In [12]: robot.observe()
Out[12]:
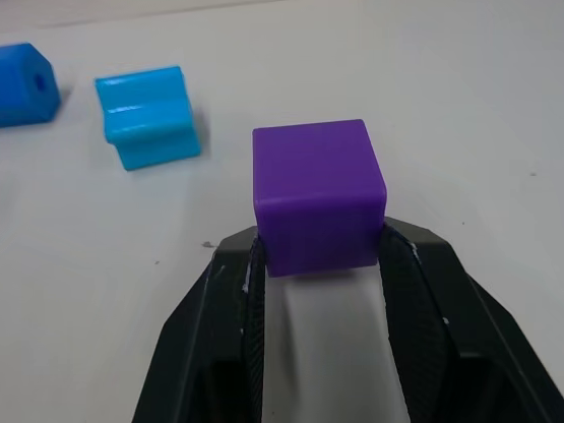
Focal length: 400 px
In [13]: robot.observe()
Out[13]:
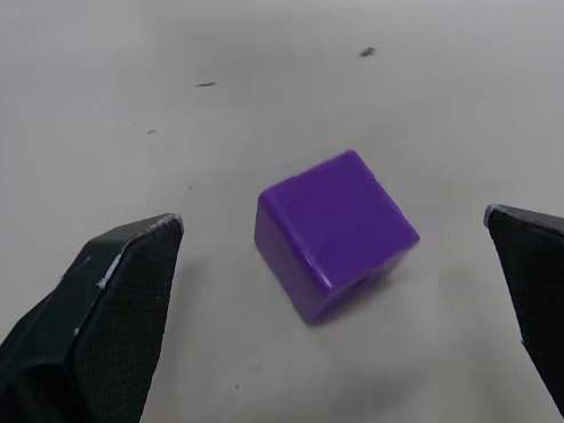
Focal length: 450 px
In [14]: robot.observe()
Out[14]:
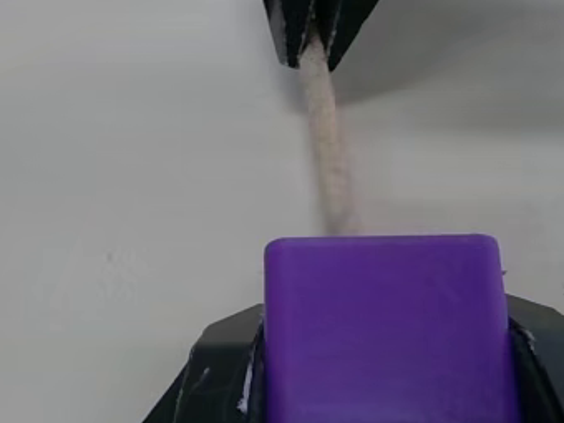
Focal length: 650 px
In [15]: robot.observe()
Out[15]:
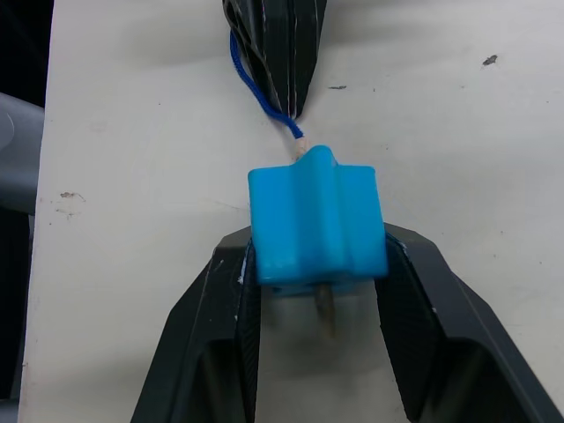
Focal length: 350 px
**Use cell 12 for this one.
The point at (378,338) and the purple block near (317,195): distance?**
1.7 inches

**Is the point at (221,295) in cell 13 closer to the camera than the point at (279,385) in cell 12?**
No

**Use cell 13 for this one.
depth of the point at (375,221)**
4.3 inches

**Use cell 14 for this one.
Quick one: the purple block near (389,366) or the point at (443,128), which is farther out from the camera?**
The point at (443,128)

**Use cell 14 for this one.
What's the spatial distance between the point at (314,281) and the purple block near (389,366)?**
0.5 inches

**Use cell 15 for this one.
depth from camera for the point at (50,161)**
4.5 inches

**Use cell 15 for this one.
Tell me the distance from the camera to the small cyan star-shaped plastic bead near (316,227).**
2.9 inches

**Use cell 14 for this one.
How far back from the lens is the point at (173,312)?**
4.2 inches

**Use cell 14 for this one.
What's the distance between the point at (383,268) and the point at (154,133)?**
2.5 inches

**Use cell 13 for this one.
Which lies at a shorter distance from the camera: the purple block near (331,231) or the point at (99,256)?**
The point at (99,256)

